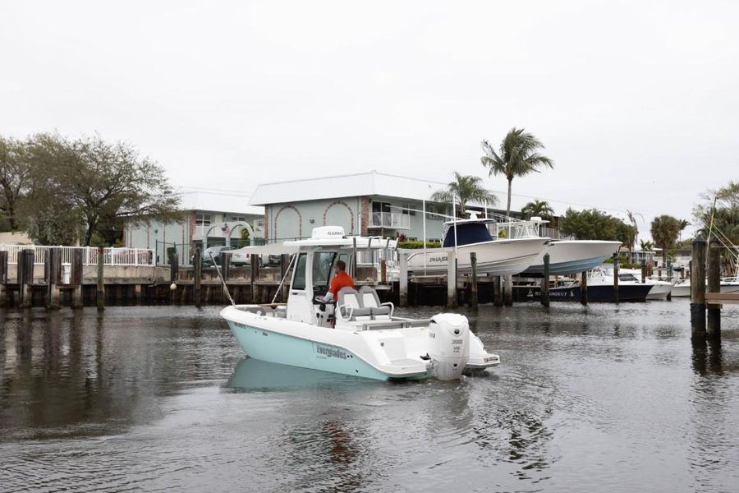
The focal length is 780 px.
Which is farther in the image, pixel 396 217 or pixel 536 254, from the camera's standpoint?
pixel 396 217

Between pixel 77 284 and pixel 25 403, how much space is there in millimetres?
25940

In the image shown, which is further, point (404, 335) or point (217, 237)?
point (217, 237)

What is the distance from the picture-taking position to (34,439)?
927 cm

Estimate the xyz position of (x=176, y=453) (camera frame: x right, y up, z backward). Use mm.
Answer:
(-2152, -2298, -8641)

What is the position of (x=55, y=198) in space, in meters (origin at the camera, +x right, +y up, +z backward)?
(-18.57, 2.84, -45.91)

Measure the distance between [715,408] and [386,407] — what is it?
483 centimetres

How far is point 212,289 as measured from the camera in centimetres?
4338

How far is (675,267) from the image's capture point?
65.2m

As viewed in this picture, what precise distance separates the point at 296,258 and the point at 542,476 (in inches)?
334

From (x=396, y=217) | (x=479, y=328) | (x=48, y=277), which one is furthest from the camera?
(x=396, y=217)

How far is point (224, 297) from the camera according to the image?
4288cm

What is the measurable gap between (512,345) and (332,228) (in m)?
7.29

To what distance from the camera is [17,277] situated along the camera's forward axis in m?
36.1

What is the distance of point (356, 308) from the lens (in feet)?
45.2

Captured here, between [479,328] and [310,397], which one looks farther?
[479,328]

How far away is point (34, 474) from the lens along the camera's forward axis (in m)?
7.73

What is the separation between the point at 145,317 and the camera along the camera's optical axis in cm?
3125

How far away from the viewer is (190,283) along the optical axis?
1690 inches

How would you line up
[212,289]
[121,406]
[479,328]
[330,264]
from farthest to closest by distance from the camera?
[212,289] > [479,328] > [330,264] > [121,406]

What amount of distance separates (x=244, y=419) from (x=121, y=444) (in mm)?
1886

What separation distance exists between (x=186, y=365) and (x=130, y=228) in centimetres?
4423

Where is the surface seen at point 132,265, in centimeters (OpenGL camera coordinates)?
(-1312, -107, -4300)
